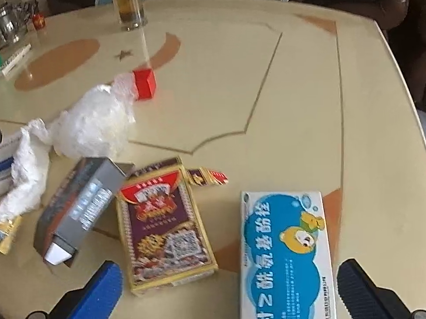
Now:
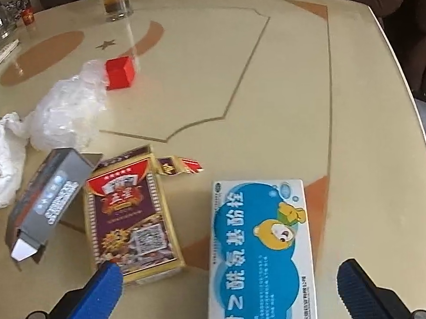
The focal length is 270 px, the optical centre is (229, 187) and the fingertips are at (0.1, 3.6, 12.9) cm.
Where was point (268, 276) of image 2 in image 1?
[293, 277]
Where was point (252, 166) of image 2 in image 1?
[274, 177]
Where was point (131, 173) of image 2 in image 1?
[162, 182]
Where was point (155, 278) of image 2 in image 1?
[190, 280]
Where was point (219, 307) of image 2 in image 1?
[251, 304]
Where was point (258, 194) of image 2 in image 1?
[282, 204]
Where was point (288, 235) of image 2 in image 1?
[310, 240]
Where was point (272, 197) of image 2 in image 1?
[295, 206]
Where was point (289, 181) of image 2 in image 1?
[309, 193]
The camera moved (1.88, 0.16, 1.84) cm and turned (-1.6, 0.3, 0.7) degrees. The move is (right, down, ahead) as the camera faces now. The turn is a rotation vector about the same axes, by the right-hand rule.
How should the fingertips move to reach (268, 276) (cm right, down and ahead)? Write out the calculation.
Match in image 1: (293, 277)
Lens distortion: too large to triangulate
Estimated depth ≈ 14.1 cm
Right of the camera ≈ 2.1 cm
Down from the camera ≈ 4.9 cm
Offset = (right, down, depth) − fingertips = (2.1, 4.9, 14.1) − (0.1, 3.6, 12.9) = (2.0, 1.3, 1.2) cm
Would the fingertips close on that exact spot? maybe
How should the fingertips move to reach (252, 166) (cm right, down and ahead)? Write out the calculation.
Match in image 1: (274, 177)
Lens distortion: small
Without the rotation = (274, 177) rotated by (1.6, -0.3, -0.7) degrees = (272, 169)
Parallax in x = 272 − 252 = 20 px
Pixels from centre = 272 − 229 = 43 px
Depth = (focal length × move right − pixels from centre × move ahead) ÷ parallax = (270 × 1.88 − 43 × 1.84) ÷ 20 = (507.6 − 79.12) ÷ 20 = 428.48 ÷ 20 = 21.4 cm
Right of the camera = (x − centre x) × depth ÷ focal length = (252 − 229) × 21.4 ÷ 270 = 1.8 cm
Down from the camera = (y − centre y) × depth ÷ focal length = (166 − 187) × 21.4 ÷ 270 = -1.7 cm
Offset = (right, down, depth) − fingertips = (1.8, -1.7, 21.4) − (0.1, 3.6, 12.9) = (1.7, -5.3, 8.5) cm
Would the fingertips close on that exact spot? no
